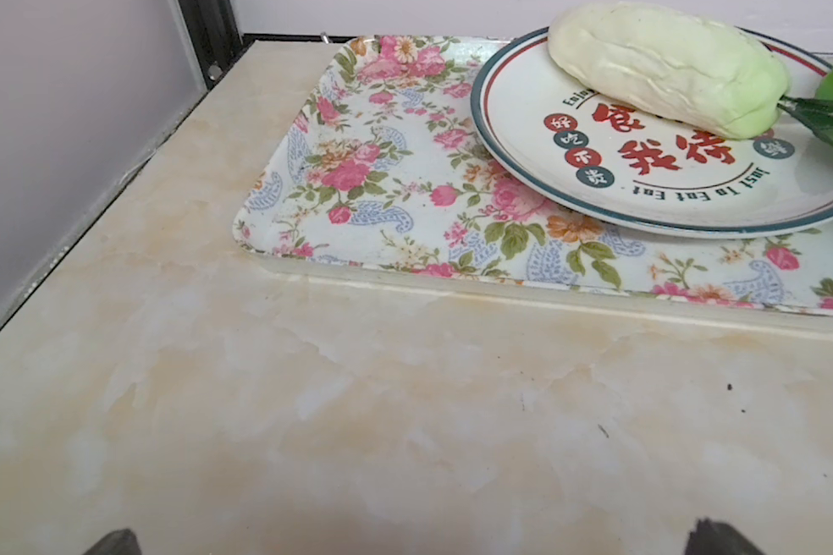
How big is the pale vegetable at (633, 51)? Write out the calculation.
Actual size ≈ 12.2 cm
Endpoints: (551, 24), (780, 99)
Size in the image = √((780 - 551)² + (99 - 24)²) = 241 px
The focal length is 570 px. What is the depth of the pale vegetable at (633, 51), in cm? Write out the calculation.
Distance = focal length × actual size / size in the image = 570 × 12.2 / 241 = 28.9 cm
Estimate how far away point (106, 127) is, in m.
0.399
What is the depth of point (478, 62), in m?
0.374
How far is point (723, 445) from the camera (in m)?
0.189
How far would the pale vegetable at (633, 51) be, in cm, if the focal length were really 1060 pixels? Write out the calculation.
Distance = focal length × actual size / size in the image = 1060 × 12.2 / 241 = 53.7 cm
